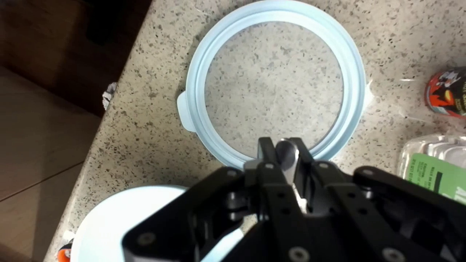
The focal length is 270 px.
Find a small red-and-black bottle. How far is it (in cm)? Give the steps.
Location: (447, 93)
Endpoints: (445, 71), (445, 114)
Span in pixels = 114 - 71 = 43 px
Physical span ≈ 4.2 cm
Distance from the camera = focal length * physical span / span in pixels = 270 * 4.2 / 43 = 26.4 cm
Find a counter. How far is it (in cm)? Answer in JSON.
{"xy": [145, 153], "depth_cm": 32.3}
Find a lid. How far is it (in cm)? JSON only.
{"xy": [272, 83], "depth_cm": 29.5}
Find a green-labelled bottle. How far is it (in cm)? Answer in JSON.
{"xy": [437, 174], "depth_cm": 24.4}
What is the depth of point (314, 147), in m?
0.305
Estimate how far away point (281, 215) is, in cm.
8.8
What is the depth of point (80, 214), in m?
0.346
